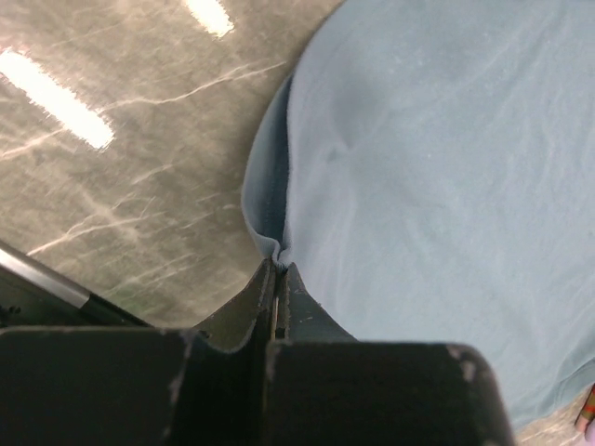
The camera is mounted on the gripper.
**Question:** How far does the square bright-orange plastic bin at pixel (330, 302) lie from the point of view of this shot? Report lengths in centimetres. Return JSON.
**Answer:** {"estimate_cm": null}

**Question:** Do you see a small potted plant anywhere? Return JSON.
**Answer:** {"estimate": false}

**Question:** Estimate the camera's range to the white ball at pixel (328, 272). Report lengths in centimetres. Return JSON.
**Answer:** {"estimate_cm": null}

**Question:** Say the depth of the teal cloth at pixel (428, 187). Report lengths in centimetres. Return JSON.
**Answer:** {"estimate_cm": 30.9}

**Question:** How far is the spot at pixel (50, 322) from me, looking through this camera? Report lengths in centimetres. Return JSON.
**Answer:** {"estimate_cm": 23.8}

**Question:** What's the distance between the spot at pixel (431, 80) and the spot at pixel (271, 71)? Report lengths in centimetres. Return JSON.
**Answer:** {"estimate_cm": 12.4}

